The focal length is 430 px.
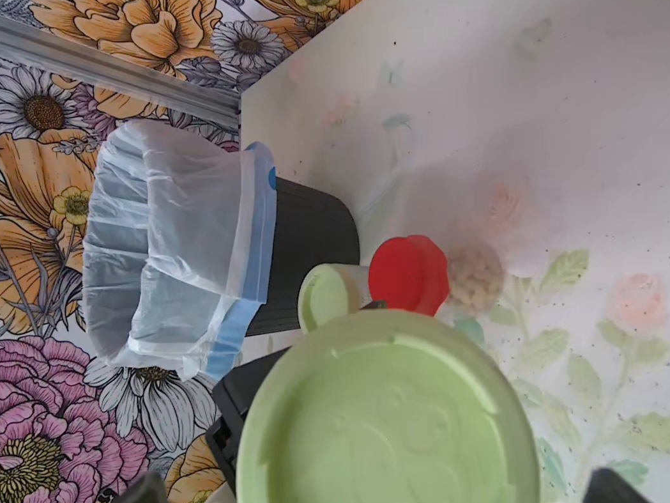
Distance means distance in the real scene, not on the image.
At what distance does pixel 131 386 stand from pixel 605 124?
2.488 feet

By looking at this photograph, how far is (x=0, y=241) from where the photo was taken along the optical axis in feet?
2.190

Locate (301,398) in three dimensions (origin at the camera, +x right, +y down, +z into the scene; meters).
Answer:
(-0.008, 0.036, 0.115)

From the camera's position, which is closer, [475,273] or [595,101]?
[595,101]

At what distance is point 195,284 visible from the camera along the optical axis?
39.8cm

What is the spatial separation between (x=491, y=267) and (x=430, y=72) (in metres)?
0.235

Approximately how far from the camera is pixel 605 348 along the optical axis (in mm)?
346

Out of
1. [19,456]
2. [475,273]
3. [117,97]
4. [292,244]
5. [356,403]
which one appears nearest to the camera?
[356,403]

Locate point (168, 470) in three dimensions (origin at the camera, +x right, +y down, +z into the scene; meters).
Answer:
(-0.277, 0.345, 0.766)

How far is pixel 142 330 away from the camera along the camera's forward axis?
404 mm

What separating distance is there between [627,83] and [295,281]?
0.373m

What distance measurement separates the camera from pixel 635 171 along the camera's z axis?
336 millimetres

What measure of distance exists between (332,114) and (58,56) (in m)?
0.457

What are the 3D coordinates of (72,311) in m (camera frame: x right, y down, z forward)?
(-0.402, 0.086, 0.711)

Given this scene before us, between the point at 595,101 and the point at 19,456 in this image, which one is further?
the point at 19,456

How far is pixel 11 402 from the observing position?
0.653 m

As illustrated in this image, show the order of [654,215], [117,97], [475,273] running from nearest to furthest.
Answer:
[654,215]
[475,273]
[117,97]

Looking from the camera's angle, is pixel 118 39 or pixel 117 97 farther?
pixel 117 97

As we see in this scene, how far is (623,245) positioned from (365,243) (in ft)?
1.012

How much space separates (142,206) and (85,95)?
0.328 meters

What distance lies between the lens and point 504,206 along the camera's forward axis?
1.392 ft

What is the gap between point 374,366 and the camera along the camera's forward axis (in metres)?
0.112

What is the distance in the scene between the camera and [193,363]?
436 mm
